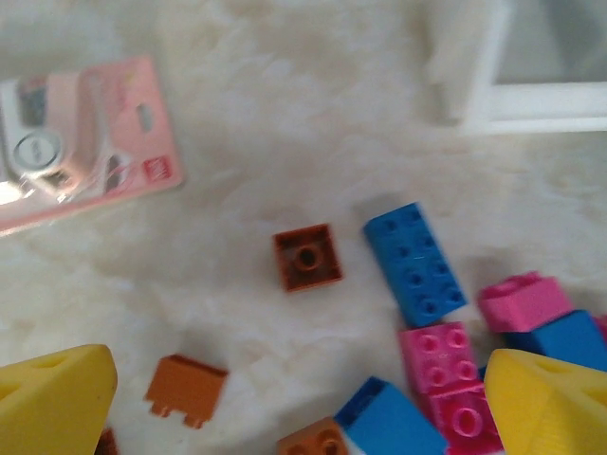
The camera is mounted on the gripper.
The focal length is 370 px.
long blue brick (x, y) ... (414, 263)
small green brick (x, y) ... Not in frame
lens-to-square brown brick seen at (308, 257) distance ... 20.1 cm
